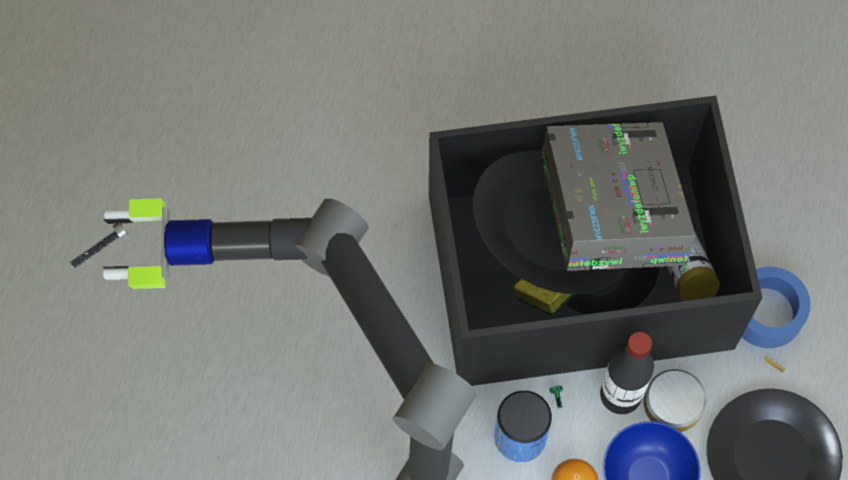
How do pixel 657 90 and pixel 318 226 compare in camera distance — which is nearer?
pixel 318 226

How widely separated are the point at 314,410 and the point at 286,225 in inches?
16.84

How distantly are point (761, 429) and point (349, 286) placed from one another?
28.35 inches

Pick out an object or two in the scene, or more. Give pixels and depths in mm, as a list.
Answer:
- bottle (628, 375): 2334 mm

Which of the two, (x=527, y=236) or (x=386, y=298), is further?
(x=527, y=236)

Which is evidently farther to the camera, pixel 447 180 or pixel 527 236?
pixel 447 180

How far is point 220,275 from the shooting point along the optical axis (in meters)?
2.554

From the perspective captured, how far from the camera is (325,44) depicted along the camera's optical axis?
2694 millimetres

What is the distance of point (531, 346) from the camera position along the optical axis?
7.745ft

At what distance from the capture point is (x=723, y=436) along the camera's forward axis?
245.4cm

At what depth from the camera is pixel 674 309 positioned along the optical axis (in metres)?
2.303

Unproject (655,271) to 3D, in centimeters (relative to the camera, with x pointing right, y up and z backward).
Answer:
(33.2, -4.5, -251.2)

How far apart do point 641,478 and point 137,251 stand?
79.8 cm

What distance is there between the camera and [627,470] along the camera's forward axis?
2.444 metres

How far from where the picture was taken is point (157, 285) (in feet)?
7.062

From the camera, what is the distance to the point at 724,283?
2.477 metres

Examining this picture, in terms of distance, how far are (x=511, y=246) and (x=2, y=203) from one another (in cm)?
78.1

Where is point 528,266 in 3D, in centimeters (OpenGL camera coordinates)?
(13.9, -3.5, -234.1)
